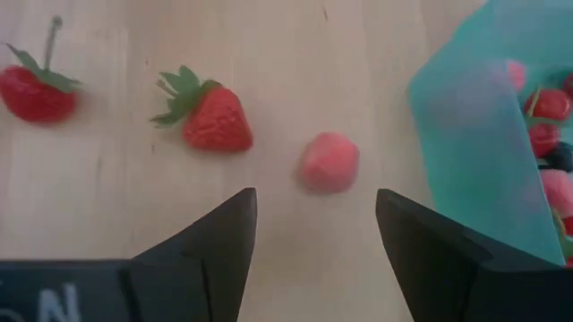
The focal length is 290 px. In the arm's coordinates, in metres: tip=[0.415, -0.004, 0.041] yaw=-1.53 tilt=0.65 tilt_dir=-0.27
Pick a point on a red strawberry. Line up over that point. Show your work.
Red strawberry: at (216, 126)
Where the gripper would land: (284, 217)
Gap right in the picture: about -0.037 m
Gap up in the picture: about 0.038 m
Picture right, in the arm's axes = (cos(yaw), sin(yaw)) = (cos(-1.53), sin(-1.53)) = (0.041, -0.999)
Picture up, in the arm's axes = (-sin(yaw), cos(yaw)) = (0.999, 0.041)
Move = gap right * picture right + gap up * picture up = -0.037 * (0.041, -0.999) + 0.038 * (0.999, 0.041) = (0.036, 0.039) m
Target = tip + move = (0.415, -0.004) + (0.036, 0.039) = (0.451, 0.035) m
Length of the move = sqrt(0.036^2 + 0.039^2) = 0.053 m
Lined up to begin with (within 0.02 m)? 0.053 >= 0.02, so no
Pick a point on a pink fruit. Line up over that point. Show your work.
Pink fruit: at (329, 165)
Where the gripper would land: (284, 217)
Gap right in the picture: about 0.018 m
Gap up in the picture: about 0.024 m
Picture right, in the arm's axes = (cos(yaw), sin(yaw)) = (cos(-1.53), sin(-1.53)) = (0.041, -0.999)
Picture up, in the arm's axes = (-sin(yaw), cos(yaw)) = (0.999, 0.041)
Move = gap right * picture right + gap up * picture up = 0.018 * (0.041, -0.999) + 0.024 * (0.999, 0.041) = (0.025, -0.017) m
Target = tip + move = (0.415, -0.004) + (0.025, -0.017) = (0.440, -0.021) m
Length of the move = sqrt(0.025^2 + (-0.017)^2) = 0.030 m
Lined up to begin with (within 0.02 m)? 0.030 >= 0.02, so no
